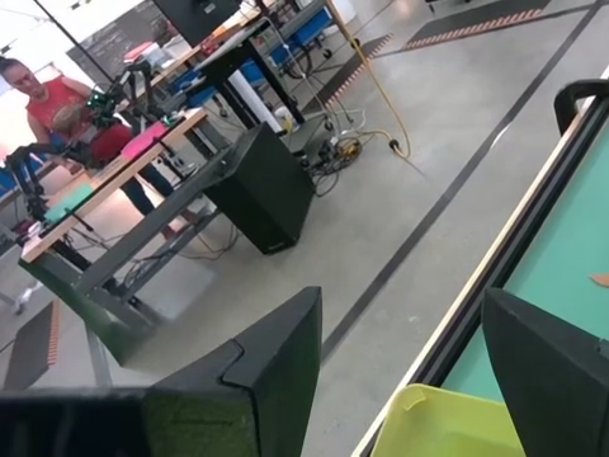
[request] Would lining up on the yellow tray at pixel (443, 423) mean heading right? Yes or no?
[reply] Yes.
[request] Along the approach axis only, how far from the fingertips to the yellow tray at pixel (443, 423)?
[reply] About 6.2 inches.
